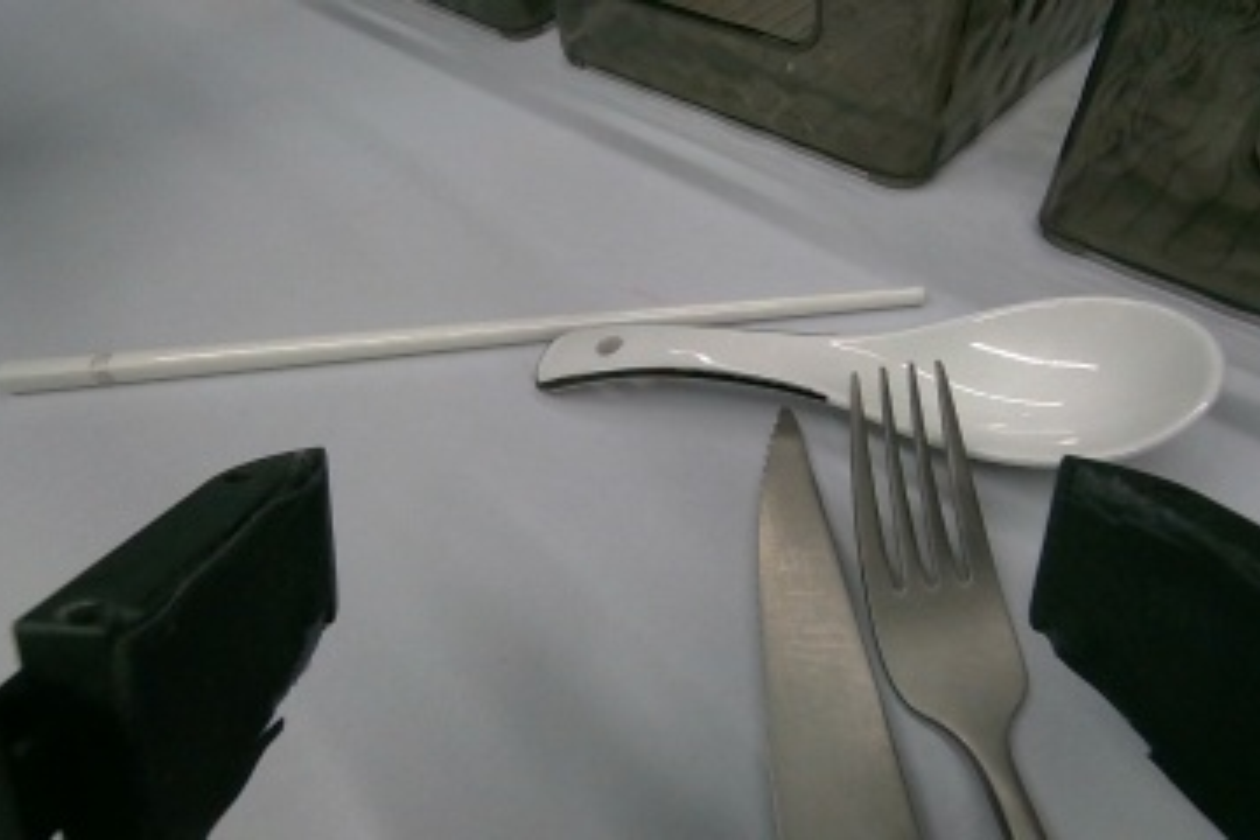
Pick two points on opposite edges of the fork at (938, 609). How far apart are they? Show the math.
True span ≈ 2.3 cm
Edge pixels: (875, 626), (1000, 593)
Apparent span = √((1000 - 875)² + (626 - 593)²) = 129 px
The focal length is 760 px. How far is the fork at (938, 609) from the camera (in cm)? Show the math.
Depth = focal length · true span / apparent span = 760 · 2.3 / 129 = 13.6 cm
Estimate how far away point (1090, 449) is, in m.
0.142
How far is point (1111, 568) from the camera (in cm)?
7.6
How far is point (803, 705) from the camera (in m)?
0.128
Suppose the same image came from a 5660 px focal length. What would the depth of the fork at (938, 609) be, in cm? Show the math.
Depth = focal length · true span / apparent span = 5660 · 2.3 / 129 = 100.9 cm
